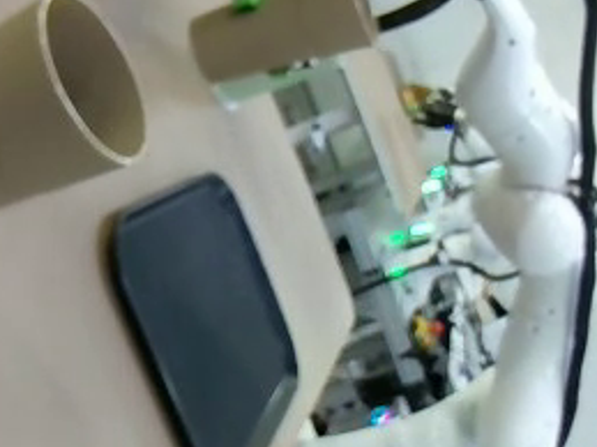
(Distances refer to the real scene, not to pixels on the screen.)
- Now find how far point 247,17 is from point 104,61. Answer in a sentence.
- They're about 36.0 centimeters apart.
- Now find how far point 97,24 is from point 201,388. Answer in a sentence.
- They're about 41.4 centimeters apart.
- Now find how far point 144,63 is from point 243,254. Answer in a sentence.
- They're about 23.8 centimeters apart.
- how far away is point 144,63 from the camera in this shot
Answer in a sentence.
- I'd estimate 87.1 centimeters.
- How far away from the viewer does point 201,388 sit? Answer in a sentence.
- I'd say 72.7 centimeters.
